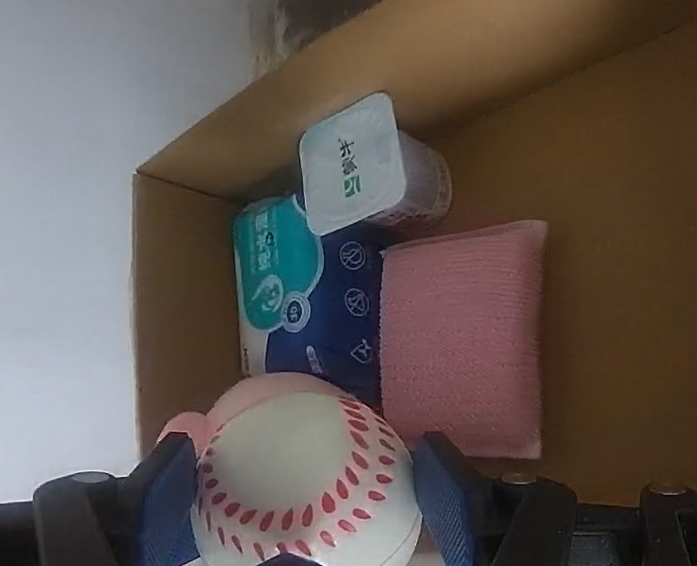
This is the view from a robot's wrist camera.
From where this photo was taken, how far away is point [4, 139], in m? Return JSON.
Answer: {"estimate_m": 0.807}
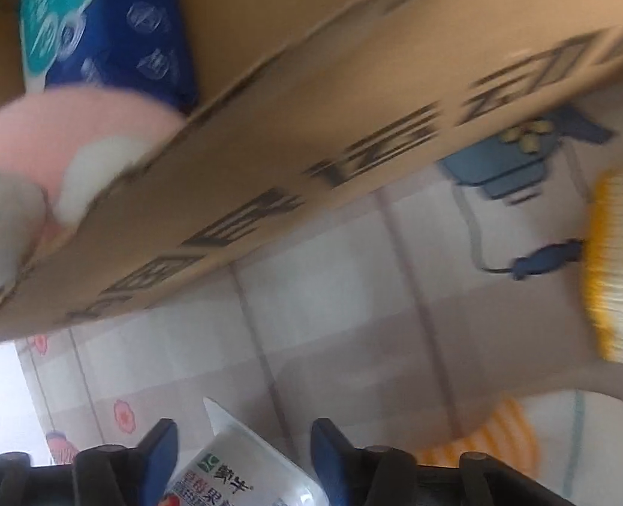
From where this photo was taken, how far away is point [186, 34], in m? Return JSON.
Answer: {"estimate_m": 0.195}
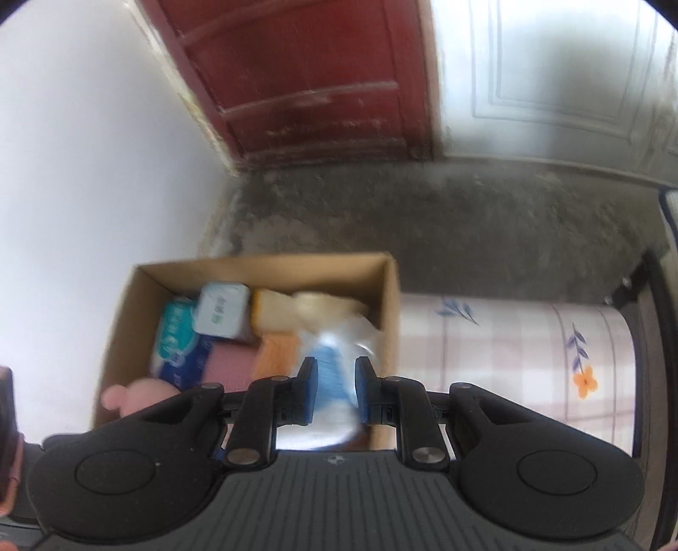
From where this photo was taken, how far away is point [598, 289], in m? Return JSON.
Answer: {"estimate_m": 0.672}
